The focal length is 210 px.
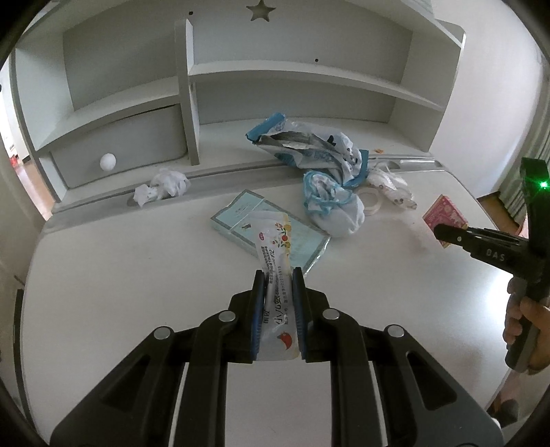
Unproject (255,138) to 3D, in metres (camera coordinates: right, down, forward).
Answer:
(-0.025, -0.107, 0.245)

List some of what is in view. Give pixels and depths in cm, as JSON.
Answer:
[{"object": "white sachet", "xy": [275, 261], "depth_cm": 12.1}]

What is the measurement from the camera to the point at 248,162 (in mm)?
275

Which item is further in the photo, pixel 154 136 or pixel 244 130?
pixel 244 130

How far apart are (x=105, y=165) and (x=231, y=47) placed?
0.27 meters

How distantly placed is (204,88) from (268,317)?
370mm

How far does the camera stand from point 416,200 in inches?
10.19

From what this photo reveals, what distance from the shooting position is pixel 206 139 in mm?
312

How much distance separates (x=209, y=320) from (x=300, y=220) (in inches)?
5.64

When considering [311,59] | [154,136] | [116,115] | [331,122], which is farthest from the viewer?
[331,122]

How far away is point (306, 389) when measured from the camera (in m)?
0.11

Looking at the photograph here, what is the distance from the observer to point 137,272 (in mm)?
159

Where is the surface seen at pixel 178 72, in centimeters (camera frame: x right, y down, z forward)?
(-10.5, -16.5, 16.5)

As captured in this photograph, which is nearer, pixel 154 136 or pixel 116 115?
pixel 116 115

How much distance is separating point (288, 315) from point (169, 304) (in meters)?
0.10

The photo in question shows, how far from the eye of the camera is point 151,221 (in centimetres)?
19.6

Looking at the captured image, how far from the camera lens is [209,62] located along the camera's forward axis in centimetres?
26.2

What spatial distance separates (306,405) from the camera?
0.347 feet
